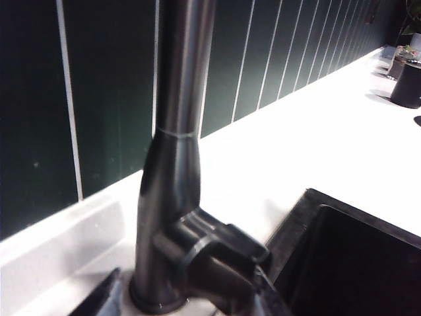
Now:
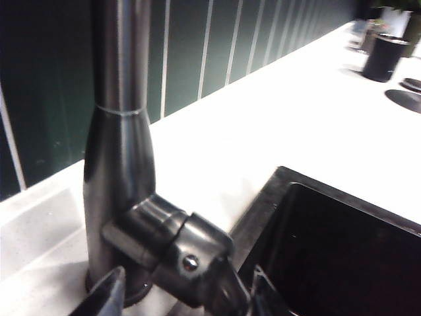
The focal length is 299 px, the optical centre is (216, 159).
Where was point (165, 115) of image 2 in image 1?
[201, 136]
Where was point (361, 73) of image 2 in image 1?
[389, 98]
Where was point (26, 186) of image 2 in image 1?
[83, 197]
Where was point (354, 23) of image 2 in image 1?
[382, 49]
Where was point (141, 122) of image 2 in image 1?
[193, 143]
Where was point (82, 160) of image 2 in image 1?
[130, 175]
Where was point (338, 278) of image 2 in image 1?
[368, 305]
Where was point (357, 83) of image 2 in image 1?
[387, 109]
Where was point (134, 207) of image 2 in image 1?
[181, 218]
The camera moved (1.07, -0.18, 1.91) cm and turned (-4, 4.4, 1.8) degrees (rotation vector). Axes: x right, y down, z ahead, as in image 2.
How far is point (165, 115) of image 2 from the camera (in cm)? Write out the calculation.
Same point in image 1: (201, 136)
Lens distortion: small
With the camera's turn undone = (201, 136) rotated by (4, -4.4, -1.8) degrees = (177, 115)
Shift in x = 177 - 165 = 12 px
Pixels from centre = 177 - 216 = -39 px
Depth = (focal length × move right - pixels from centre × move ahead) / shift = (299 × 1.07 - (-39) × 1.91) / 12 = (319.93 - (-74.49)) / 12 = 394.42 / 12 = 32.9 cm
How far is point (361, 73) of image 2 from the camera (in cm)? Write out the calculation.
Same point in image 1: (389, 98)
Lens distortion: small
With the camera's turn undone = (389, 98) rotated by (4, -4.4, -1.8) degrees = (360, 74)
Shift in x = 360 - 361 = -1 px, too small to triangulate
Estimated depth ≈ 86.4 cm
